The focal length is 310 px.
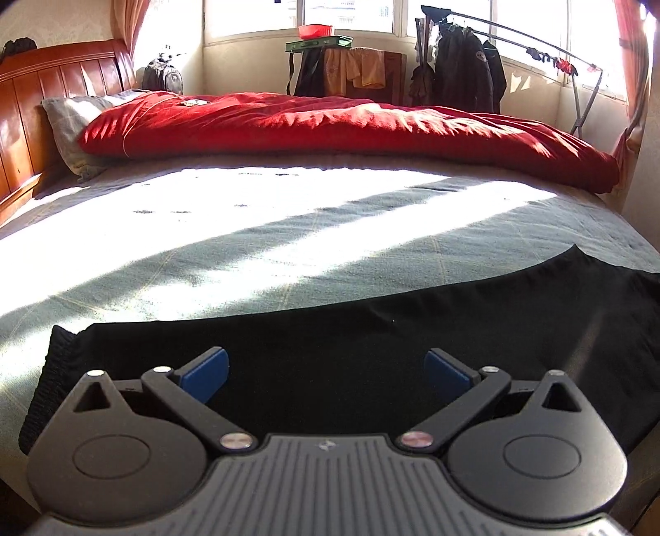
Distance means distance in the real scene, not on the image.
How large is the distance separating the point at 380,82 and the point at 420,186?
1.376 metres

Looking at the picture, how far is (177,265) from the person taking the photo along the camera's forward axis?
33.4 centimetres

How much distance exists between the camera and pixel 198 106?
0.795m

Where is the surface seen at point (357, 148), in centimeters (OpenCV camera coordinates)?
(7.3, -31.6, 69.6)

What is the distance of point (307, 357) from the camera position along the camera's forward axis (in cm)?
22.8

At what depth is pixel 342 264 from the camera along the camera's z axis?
1.121 ft

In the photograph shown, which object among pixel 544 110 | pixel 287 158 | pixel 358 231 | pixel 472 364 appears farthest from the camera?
pixel 544 110

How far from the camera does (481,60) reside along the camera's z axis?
1.145 m

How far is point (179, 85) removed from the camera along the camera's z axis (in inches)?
56.98

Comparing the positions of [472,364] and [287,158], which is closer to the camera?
[472,364]

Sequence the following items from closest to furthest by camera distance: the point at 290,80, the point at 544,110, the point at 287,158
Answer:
the point at 287,158, the point at 290,80, the point at 544,110

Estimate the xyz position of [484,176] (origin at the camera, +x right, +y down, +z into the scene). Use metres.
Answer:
(0.379, -0.247, 0.644)

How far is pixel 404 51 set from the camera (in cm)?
182.4

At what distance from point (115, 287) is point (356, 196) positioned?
0.393 metres

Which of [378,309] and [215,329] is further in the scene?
[378,309]

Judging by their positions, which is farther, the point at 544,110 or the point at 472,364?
the point at 544,110

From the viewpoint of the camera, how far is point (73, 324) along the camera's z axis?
0.802 ft

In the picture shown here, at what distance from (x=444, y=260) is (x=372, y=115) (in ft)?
1.755

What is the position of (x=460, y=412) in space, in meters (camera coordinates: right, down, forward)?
(0.034, 0.034, 0.067)

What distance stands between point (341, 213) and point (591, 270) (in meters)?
0.387

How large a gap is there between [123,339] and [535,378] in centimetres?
34.0

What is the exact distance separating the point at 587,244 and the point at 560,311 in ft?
0.918

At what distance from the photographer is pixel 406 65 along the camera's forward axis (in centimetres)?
168.3
